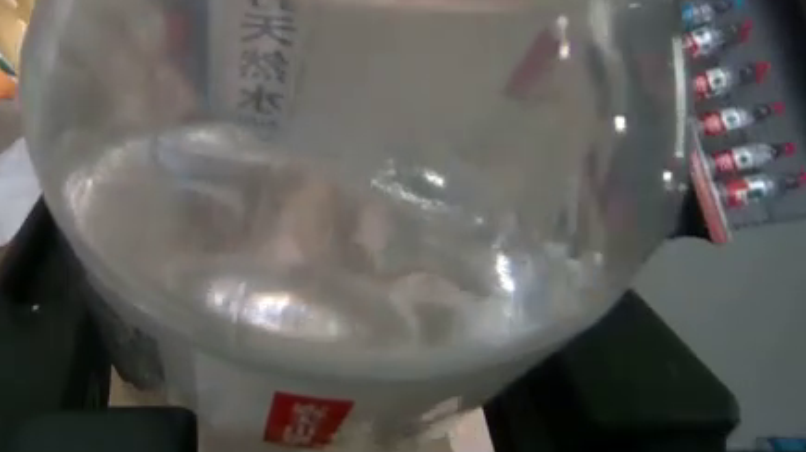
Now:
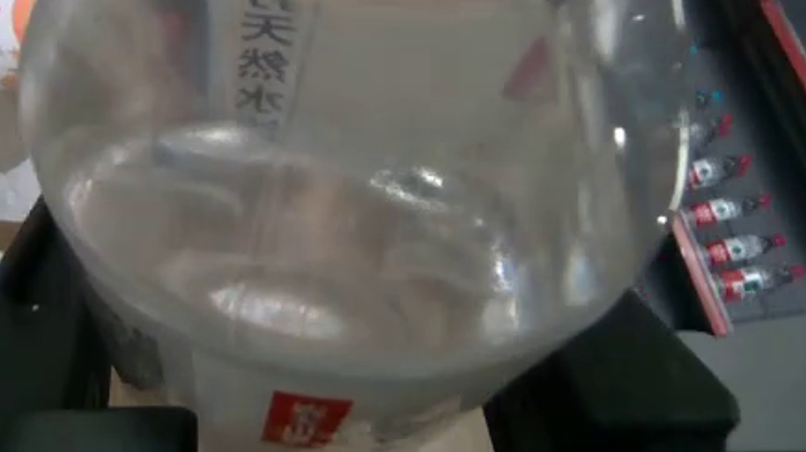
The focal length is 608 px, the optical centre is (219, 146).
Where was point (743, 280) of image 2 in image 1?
[747, 188]
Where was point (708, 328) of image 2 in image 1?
[708, 236]
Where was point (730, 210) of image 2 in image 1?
[741, 118]
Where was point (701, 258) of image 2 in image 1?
[706, 167]
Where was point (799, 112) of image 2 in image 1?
out of view
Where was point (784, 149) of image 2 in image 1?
out of view
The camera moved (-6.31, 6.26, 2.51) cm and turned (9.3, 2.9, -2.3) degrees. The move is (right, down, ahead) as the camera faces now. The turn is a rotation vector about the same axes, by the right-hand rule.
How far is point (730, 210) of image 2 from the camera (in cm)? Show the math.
Same point in image 1: (741, 118)
Lens distortion: small
Without the rotation = (741, 118) rotated by (-9.3, -2.9, 2.3) degrees = (692, 236)
Parallax in x = 692 - 730 = -38 px
Pixels from centre = 692 - 219 = 473 px
Depth = (focal length * move right - pixels from centre * move ahead) / parallax = (608 * (-6.31) - 473 * 2.51) / (-38) = (-3836.48 - 1187.23) / (-38) = -5023.71 / (-38) = 132.2 cm
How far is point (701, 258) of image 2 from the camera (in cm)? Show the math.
Same point in image 1: (706, 167)
Lens distortion: small
Without the rotation = (706, 167) rotated by (-9.3, -2.9, 2.3) degrees = (664, 283)
Parallax in x = 664 - 701 = -37 px
Pixels from centre = 664 - 219 = 445 px
Depth = (focal length * move right - pixels from centre * move ahead) / parallax = (608 * (-6.31) - 445 * 2.51) / (-37) = (-3836.48 - 1116.95) / (-37) = -4953.43 / (-37) = 133.9 cm
